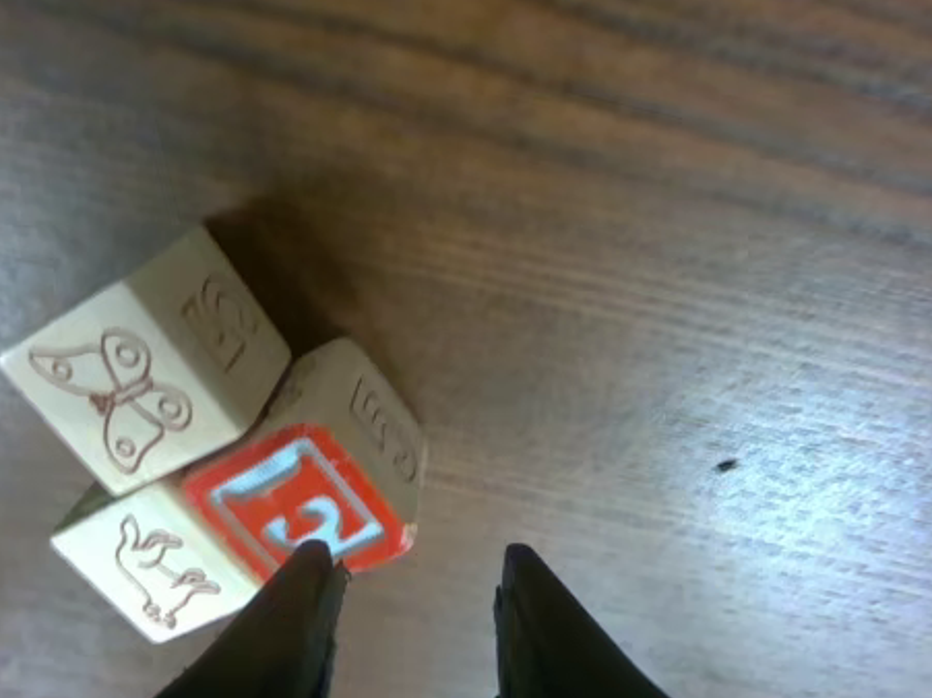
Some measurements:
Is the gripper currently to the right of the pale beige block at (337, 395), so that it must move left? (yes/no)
yes
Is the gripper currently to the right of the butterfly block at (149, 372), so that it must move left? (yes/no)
yes
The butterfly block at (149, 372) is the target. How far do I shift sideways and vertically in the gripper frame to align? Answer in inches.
1.6 inches left and 0.9 inches up.
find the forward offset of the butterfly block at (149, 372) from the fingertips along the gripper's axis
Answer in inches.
0.7 inches forward.
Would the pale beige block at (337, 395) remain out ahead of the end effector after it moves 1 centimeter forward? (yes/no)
yes
